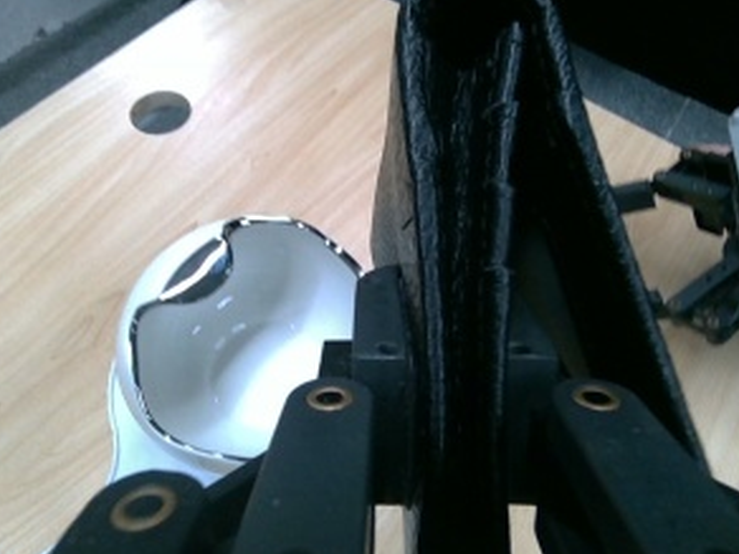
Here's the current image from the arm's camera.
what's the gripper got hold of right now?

It's gripping a black leather-like item with several layers, which looks like a wallet or small bag.

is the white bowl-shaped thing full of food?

No, it looks empty.

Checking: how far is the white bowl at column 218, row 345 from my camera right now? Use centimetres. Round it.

34 cm

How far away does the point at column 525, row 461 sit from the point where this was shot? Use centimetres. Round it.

8 cm

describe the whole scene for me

A black gripper holds up a dark, layered leather-like item over a light wood-grain table. To the left is a white bowl or cup with a shiny silver rim, and there's a round hole in the tabletop further back. Part of some black mechanical hardware shows at the right edge.

